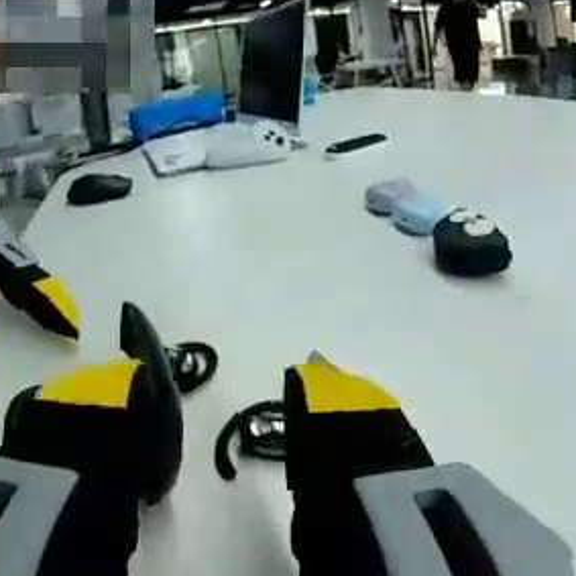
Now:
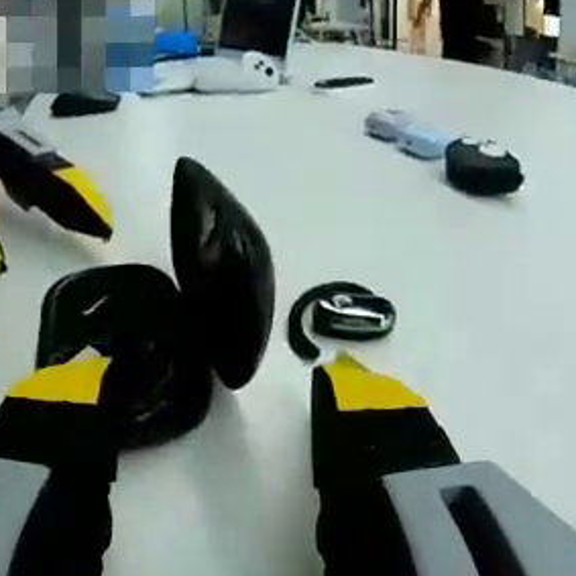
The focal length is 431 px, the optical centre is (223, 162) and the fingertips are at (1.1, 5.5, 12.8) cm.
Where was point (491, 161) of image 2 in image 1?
[477, 240]
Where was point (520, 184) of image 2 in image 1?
[508, 261]
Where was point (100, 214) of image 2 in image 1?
[69, 319]
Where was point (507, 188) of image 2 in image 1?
[496, 267]
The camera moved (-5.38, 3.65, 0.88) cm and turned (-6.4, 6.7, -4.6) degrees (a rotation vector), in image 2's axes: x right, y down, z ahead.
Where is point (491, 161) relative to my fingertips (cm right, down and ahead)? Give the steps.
In image 1: (477, 240)
Lens distortion: too large to triangulate
Depth ≈ 25.8 cm
Right of the camera ≈ 18.7 cm
Down from the camera ≈ 0.0 cm
From the fingertips = (right, down, depth) - fingertips = (18.7, 0.0, 25.8) - (1.1, 5.5, 12.8) = (17.6, -5.5, 13.0) cm
Between the fingers? no
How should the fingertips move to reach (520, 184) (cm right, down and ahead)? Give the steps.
In image 1: (508, 261)
Lens distortion: too large to triangulate
Depth ≈ 24.7 cm
Right of the camera ≈ 20.6 cm
Down from the camera ≈ 1.5 cm
From the fingertips = (right, down, depth) - fingertips = (20.6, 1.5, 24.7) - (1.1, 5.5, 12.8) = (19.5, -4.0, 11.9) cm
Between the fingers? no
